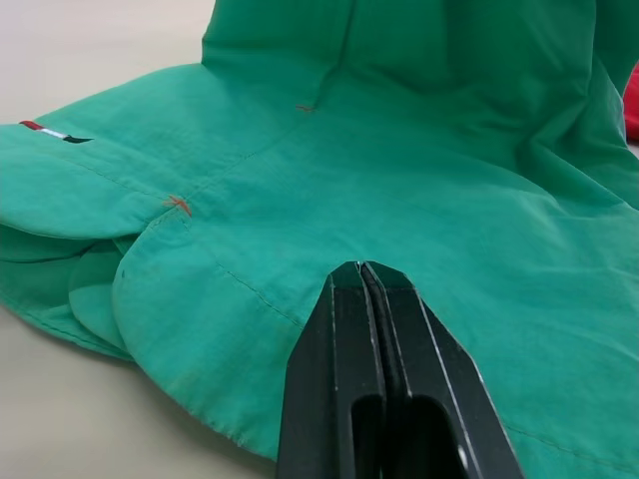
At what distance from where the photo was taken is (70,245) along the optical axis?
106 mm

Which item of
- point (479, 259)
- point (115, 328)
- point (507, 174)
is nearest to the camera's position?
point (115, 328)

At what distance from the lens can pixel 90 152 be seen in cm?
13.1

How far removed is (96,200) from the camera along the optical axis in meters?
0.112

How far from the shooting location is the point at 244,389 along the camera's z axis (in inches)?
3.27

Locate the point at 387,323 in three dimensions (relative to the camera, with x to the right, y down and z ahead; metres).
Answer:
(0.012, 0.015, 0.069)

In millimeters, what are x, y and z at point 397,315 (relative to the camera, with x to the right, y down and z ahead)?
(14, 13, 69)

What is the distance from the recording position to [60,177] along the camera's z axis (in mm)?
118

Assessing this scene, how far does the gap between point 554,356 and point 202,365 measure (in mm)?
86

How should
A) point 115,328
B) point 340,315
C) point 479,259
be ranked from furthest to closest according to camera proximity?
point 479,259 > point 115,328 > point 340,315

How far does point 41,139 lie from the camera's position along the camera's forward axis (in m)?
0.136

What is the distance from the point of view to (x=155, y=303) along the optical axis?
0.299 feet

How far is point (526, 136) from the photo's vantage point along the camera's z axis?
21.2 centimetres

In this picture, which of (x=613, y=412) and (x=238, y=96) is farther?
(x=238, y=96)

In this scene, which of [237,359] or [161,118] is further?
[161,118]

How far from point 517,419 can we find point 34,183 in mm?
142

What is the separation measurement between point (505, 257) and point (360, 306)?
8.3 cm

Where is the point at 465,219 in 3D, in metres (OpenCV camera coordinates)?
(0.054, -0.007, 0.145)

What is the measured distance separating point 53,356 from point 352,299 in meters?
0.078

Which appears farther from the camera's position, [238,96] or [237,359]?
[238,96]

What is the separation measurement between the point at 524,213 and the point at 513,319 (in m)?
0.060

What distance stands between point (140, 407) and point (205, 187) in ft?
0.222

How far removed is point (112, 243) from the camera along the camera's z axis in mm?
105
